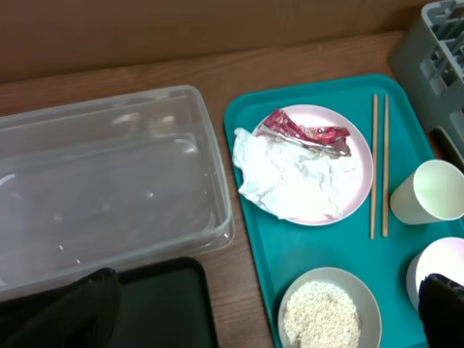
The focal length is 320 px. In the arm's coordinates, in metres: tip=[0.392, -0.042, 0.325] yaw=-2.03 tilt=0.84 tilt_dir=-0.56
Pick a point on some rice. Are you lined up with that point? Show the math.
Rice: at (321, 318)
Where the gripper would land if lowered vertically: (241, 295)
Error right in the picture ≈ 0.099 m
Error up in the picture ≈ -0.027 m
Picture right, in the arm's axes = (cos(yaw), sin(yaw)) = (cos(-2.03), sin(-2.03)) = (-0.443, -0.896)
Picture up, in the arm's axes = (-sin(yaw), cos(yaw)) = (0.896, -0.443)
Move = error right × picture right + error up × picture up = 0.099 × (-0.443, -0.896) + (-0.027) × (0.896, -0.443) = (-0.068, -0.077) m
Goal = tip + move = (0.392, -0.042) + (-0.068, -0.077) = (0.324, -0.119) m
Length of the move = √((-0.068)² + (-0.077)²) = 0.103 m
Lined up (within 0.02 m)? 0.103 ≥ 0.02, so no
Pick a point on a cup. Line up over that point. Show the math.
Cup: at (432, 196)
Where the gripper would land if lowered vertically: (241, 295)
Error right in the picture ≈ 0.245 m
Error up in the picture ≈ 0.122 m
Picture right, in the arm's axes = (cos(yaw), sin(yaw)) = (cos(-2.03), sin(-2.03)) = (-0.443, -0.896)
Picture up, in the arm's axes = (-sin(yaw), cos(yaw)) = (0.896, -0.443)
Move = error right × picture right + error up × picture up = 0.245 × (-0.443, -0.896) + 0.122 × (0.896, -0.443) = (0.001, -0.274) m
Goal = tip + move = (0.392, -0.042) + (0.001, -0.274) = (0.393, -0.316) m
Length of the move = √(0.001² + (-0.274)²) = 0.274 m
Lined up already (within 0.02 m)? 0.274 ≥ 0.02, so no
